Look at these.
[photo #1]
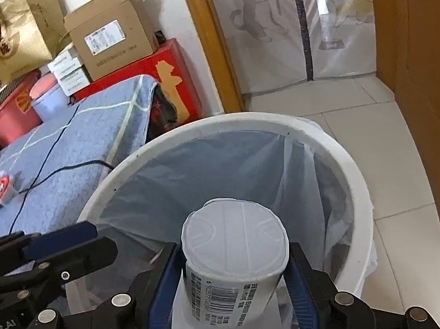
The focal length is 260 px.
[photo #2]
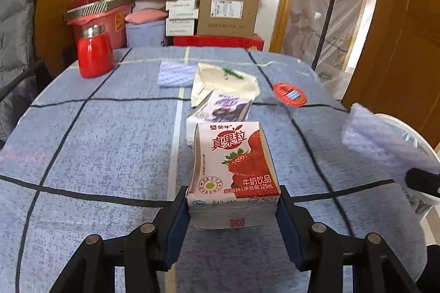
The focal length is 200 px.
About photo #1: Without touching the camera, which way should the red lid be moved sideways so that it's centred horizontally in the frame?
right
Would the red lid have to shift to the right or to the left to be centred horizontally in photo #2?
left
